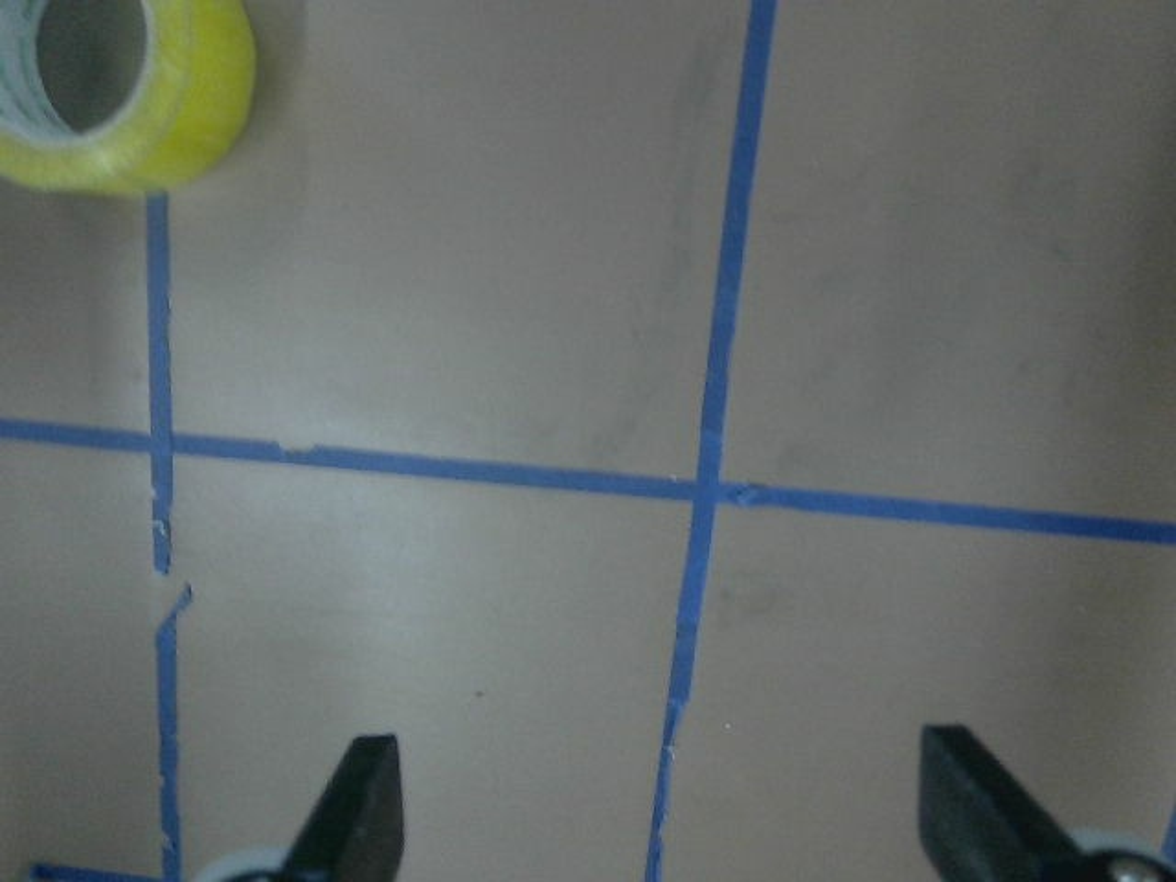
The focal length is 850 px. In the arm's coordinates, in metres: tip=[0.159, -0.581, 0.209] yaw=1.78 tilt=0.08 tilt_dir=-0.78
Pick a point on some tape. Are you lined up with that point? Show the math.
Tape: at (186, 111)
Spot straight below the gripper: (652, 493)
Error right in the image ≈ -0.173 m
Error up in the image ≈ 0.158 m
Image right, in the arm's axes = (cos(yaw), sin(yaw)) = (cos(1.78), sin(1.78)) = (-0.208, 0.978)
Image up, in the arm's axes = (-sin(yaw), cos(yaw)) = (-0.978, -0.208)
Move = error right × image right + error up × image up = -0.173 × (-0.208, 0.978) + 0.158 × (-0.978, -0.208) = (-0.119, -0.202) m
Target = tip + move = (0.159, -0.581) + (-0.119, -0.202) = (0.040, -0.783) m
Distance to move = √((-0.119)² + (-0.202)²) = 0.234 m
Lined up (within 0.02 m)? 0.234 ≥ 0.02, so no
